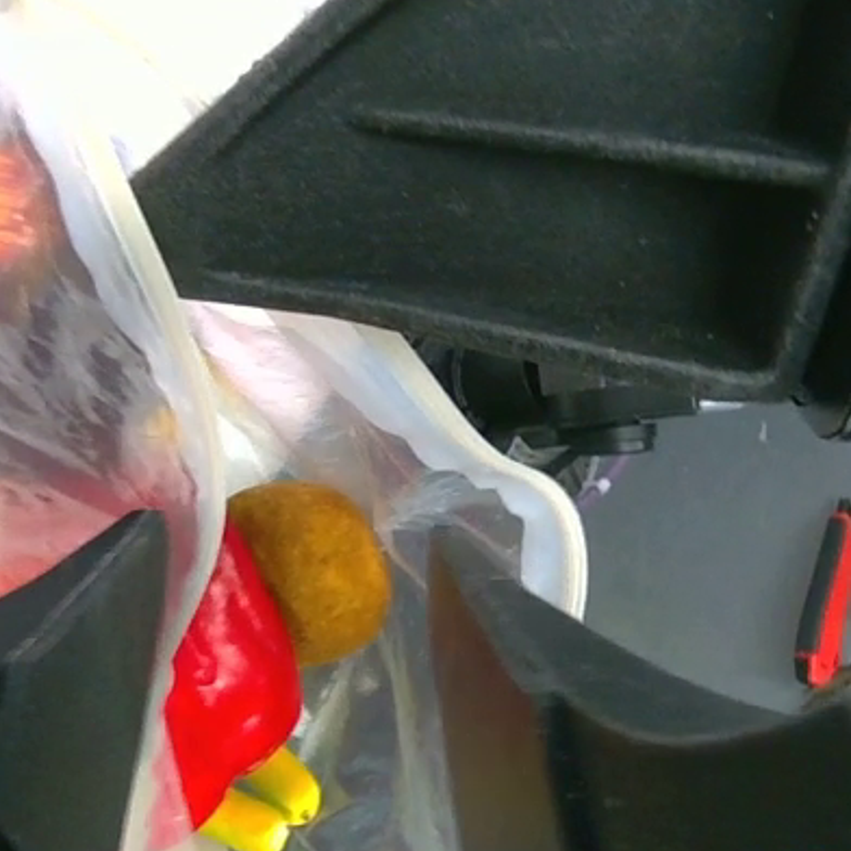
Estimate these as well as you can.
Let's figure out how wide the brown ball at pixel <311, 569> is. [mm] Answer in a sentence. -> Edge to edge, the brown ball at pixel <311, 569> spans 32 millimeters.
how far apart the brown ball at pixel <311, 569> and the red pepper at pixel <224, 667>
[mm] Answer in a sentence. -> A straight line from the brown ball at pixel <311, 569> to the red pepper at pixel <224, 667> would be 34 millimeters long.
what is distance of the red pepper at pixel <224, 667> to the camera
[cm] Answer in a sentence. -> Measured from the camera, the red pepper at pixel <224, 667> is 19.5 centimeters away.
